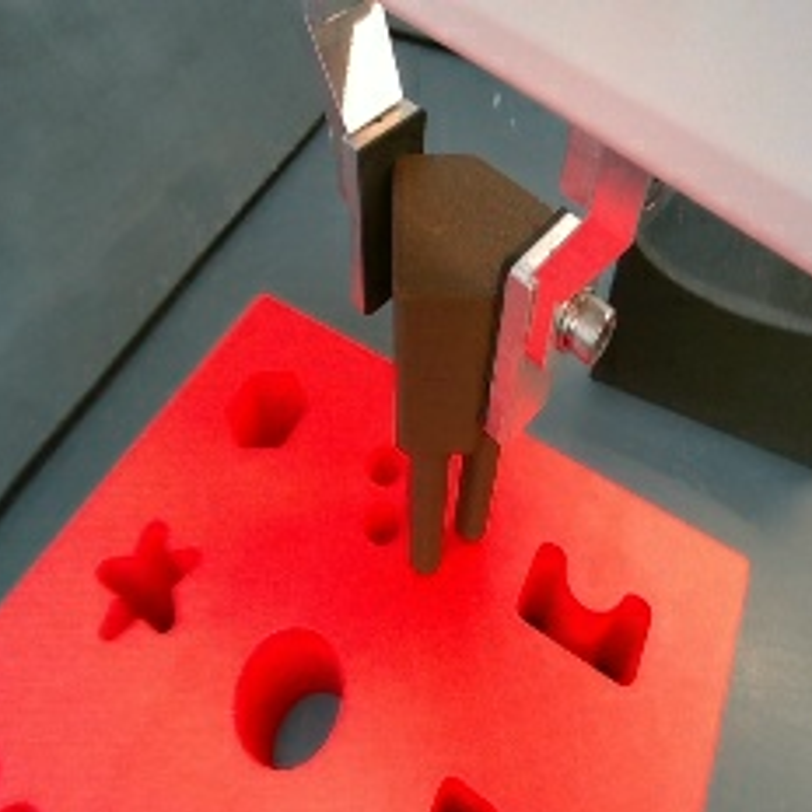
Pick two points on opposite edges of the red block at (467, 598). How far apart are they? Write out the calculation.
Real size: about 25.9 cm
Endpoints: (12, 598), (740, 598)
Apparent size = 740 - 12 = 728 px
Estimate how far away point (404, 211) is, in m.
0.123
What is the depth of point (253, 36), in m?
0.393
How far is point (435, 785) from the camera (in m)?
0.164
